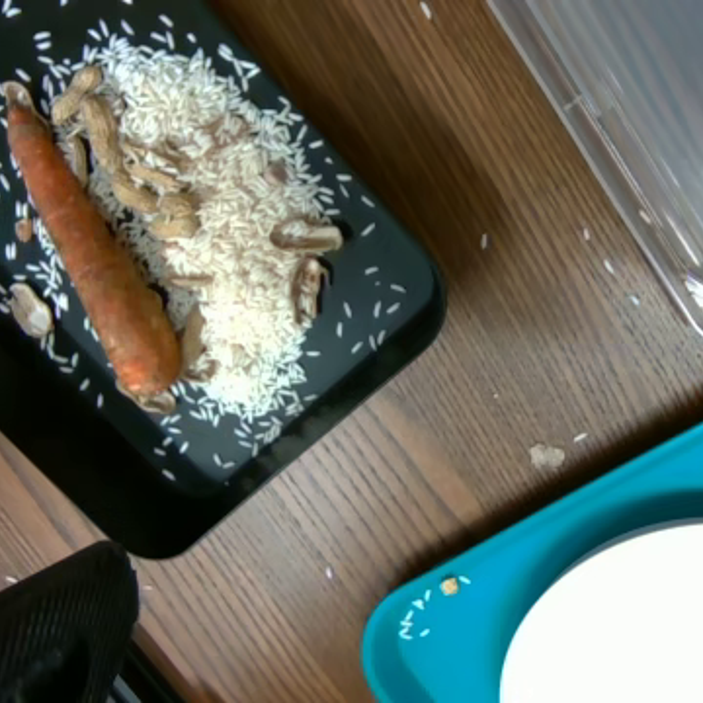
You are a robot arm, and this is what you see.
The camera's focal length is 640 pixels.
Fingertips to the carrot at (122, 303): how far? I need it in cm. -> 20.8
In this picture, how far from the camera is the black tray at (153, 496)? I need it in cm. -> 29.8
left shift needed to align gripper with the black tray? -> yep
